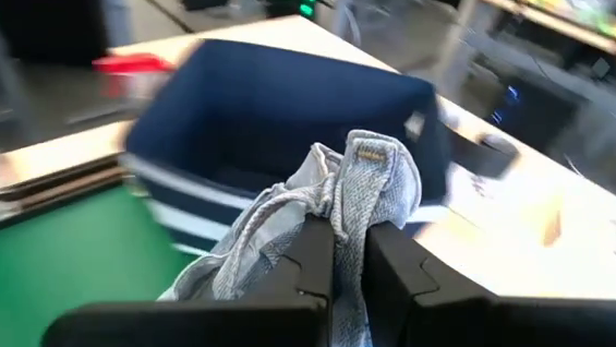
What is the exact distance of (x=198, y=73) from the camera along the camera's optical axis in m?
0.587

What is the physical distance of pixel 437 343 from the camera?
5.2 centimetres

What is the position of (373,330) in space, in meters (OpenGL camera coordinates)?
(0.016, -0.038, -0.086)

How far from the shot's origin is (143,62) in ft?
1.740

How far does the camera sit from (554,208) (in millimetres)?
805

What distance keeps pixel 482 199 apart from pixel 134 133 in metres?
0.703

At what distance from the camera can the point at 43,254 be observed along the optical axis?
552 mm

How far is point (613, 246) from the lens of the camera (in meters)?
0.744

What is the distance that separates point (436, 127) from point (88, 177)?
63.2 centimetres

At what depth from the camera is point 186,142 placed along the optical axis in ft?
1.859

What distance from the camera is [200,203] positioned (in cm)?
43.4

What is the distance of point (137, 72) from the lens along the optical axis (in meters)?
0.521

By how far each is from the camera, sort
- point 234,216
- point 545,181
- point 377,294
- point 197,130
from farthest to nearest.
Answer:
point 545,181 > point 197,130 > point 234,216 > point 377,294

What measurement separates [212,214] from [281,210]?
0.364m

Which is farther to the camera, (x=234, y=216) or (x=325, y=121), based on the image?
(x=325, y=121)

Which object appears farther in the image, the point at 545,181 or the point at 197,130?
the point at 545,181

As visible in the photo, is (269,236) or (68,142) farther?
(68,142)

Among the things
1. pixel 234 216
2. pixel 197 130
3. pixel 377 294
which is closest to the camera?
pixel 377 294

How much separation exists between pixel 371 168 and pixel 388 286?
0.035 meters

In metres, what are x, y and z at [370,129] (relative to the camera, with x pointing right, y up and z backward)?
(0.112, 0.080, -0.636)

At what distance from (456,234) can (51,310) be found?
698 mm

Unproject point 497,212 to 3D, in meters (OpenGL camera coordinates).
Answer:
(0.411, -0.084, -0.757)

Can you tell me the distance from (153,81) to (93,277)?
1.045 ft
